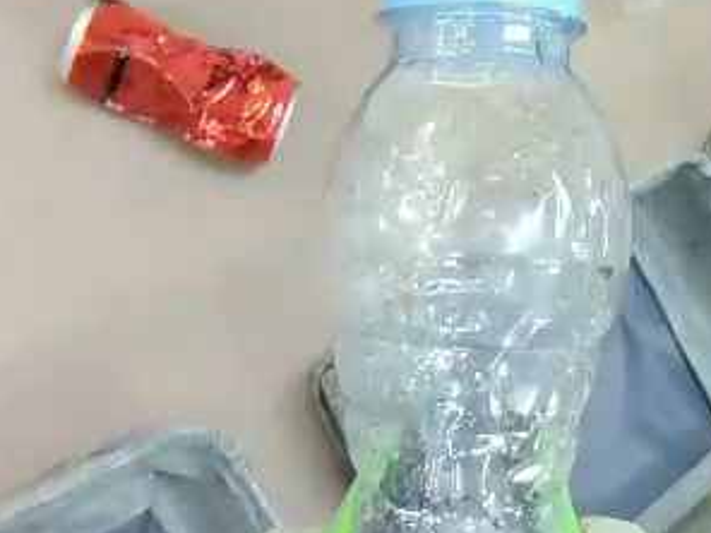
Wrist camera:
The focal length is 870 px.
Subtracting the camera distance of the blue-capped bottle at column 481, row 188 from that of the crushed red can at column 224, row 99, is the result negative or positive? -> Positive.
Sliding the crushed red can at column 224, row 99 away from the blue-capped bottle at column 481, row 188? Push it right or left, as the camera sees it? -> Left.
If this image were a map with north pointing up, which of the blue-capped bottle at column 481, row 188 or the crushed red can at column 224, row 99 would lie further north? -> The crushed red can.
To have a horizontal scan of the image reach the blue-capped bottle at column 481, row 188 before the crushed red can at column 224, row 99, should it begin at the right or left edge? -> Right.
